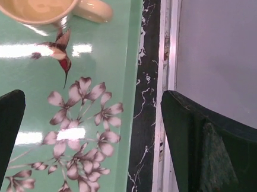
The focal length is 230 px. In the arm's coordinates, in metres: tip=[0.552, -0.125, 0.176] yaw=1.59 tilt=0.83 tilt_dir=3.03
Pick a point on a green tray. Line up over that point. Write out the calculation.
Green tray: at (111, 72)
Spot straight below the gripper: (78, 74)
Error right in the image ≈ 0.043 m
Error up in the image ≈ 0.002 m
Image right, in the arm's axes = (cos(yaw), sin(yaw)) = (cos(1.59), sin(1.59)) = (-0.019, 1.000)
Image up, in the arm's axes = (-sin(yaw), cos(yaw)) = (-1.000, -0.019)
Move = error right · image right + error up · image up = 0.043 · (-0.019, 1.000) + 0.002 · (-1.000, -0.019) = (-0.003, 0.043) m
Goal = tip + move = (0.552, -0.125) + (-0.003, 0.043) = (0.549, -0.082) m
Length of the move = √((-0.003)² + 0.043²) = 0.043 m
Lined up before moving (within 0.02 m)? 0.043 ≥ 0.02, so no
